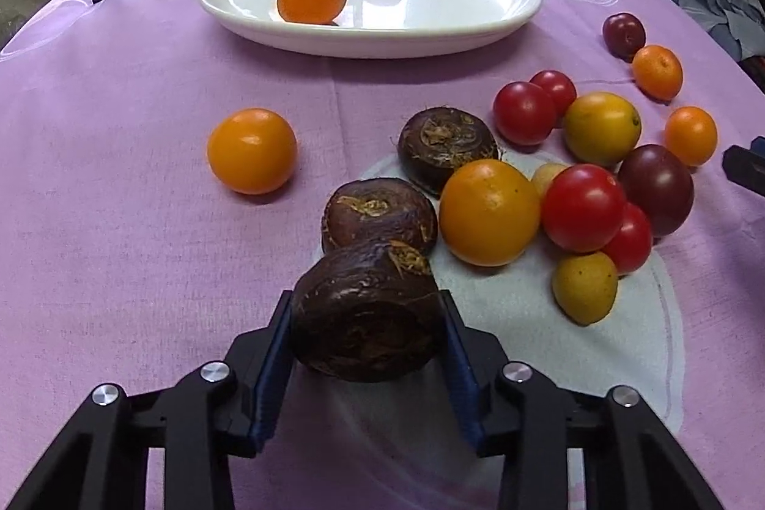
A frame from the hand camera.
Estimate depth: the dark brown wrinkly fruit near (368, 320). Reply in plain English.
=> The depth of the dark brown wrinkly fruit near (368, 320) is 91 millimeters.
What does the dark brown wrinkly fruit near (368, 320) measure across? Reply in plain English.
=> The dark brown wrinkly fruit near (368, 320) measures 40 millimeters across.
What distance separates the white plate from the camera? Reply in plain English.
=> From the lens, the white plate is about 248 millimeters away.
